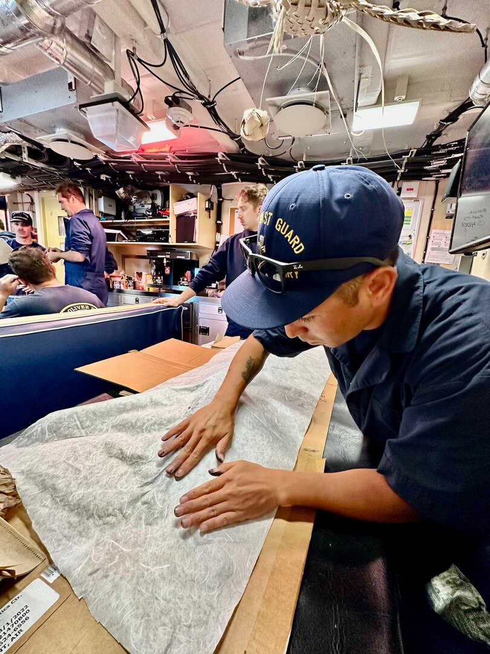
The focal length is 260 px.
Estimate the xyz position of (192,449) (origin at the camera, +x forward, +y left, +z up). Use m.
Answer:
(0.62, 0.12, -0.29)

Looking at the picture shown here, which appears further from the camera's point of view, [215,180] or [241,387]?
[215,180]

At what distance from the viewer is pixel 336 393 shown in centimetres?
107

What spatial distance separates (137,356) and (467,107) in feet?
8.61

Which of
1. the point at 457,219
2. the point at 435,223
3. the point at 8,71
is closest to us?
the point at 457,219

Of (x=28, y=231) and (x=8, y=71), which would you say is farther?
(x=28, y=231)

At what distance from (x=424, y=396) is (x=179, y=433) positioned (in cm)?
54

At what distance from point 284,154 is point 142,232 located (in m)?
2.14

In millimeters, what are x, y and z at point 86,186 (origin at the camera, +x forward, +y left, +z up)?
(3941, 2368, 2096)

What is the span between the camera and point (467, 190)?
153cm

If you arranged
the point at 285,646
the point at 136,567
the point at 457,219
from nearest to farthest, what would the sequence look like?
the point at 285,646, the point at 136,567, the point at 457,219

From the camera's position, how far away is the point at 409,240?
117 inches

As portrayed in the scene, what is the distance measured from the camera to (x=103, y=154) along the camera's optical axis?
3.07m

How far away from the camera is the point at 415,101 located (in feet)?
5.36

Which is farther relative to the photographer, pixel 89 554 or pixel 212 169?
pixel 212 169

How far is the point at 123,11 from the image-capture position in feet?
4.70

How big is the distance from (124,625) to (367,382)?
22.2 inches

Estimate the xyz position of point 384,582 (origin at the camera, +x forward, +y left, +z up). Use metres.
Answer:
(0.43, -0.23, -0.41)

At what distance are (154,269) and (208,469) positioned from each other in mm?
3701

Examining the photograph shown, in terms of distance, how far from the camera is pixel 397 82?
1751mm

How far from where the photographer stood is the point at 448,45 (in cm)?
148

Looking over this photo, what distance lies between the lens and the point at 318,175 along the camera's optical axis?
47 cm

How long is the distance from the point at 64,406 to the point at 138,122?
2124 mm
